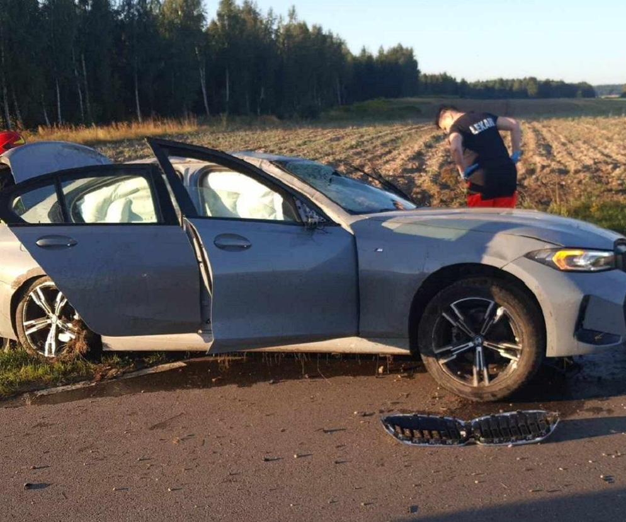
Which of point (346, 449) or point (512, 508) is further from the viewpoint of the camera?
point (346, 449)

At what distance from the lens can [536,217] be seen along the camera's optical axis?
4.85 metres

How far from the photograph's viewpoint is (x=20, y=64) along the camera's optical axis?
143 ft

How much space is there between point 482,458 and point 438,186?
427 inches

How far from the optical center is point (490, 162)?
6.74 m

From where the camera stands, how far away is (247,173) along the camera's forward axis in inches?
193

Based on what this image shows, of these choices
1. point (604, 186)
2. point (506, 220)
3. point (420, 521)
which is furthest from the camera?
point (604, 186)

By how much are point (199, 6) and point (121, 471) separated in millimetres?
64579

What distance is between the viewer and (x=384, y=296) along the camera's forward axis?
4.55m

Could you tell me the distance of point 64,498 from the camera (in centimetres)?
355

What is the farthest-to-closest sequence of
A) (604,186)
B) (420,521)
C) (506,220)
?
(604,186), (506,220), (420,521)

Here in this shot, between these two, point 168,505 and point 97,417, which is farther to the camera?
point 97,417

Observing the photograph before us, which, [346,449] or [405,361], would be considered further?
[405,361]

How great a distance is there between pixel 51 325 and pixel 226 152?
178 cm

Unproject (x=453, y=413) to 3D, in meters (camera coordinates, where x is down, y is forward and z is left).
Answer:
(0.88, 4.34, -0.81)

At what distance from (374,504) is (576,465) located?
1044 mm

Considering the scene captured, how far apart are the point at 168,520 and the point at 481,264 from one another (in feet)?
7.47

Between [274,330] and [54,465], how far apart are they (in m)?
1.44

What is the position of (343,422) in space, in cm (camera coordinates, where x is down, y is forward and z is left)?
(92, 427, -17)

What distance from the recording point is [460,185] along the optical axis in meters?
14.3

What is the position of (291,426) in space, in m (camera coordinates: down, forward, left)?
(0.94, 4.26, 0.12)

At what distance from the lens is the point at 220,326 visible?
4496 mm

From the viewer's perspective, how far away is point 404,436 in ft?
13.2
